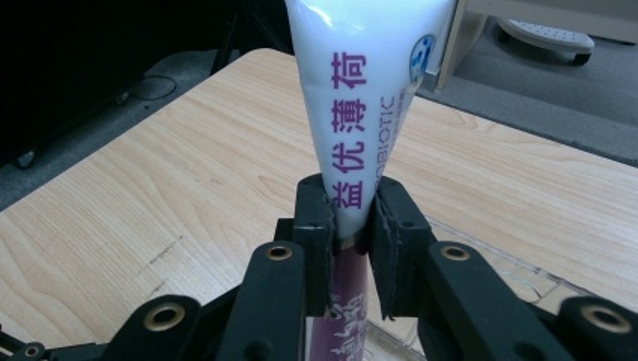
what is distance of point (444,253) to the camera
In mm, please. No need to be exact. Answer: Approximately 71 mm.
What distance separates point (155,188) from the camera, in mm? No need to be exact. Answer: Approximately 283 mm.
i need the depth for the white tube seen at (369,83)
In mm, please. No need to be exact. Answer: Approximately 73 mm.
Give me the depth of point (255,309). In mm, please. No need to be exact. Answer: Approximately 56 mm.
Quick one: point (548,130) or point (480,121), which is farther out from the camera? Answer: Point (548,130).
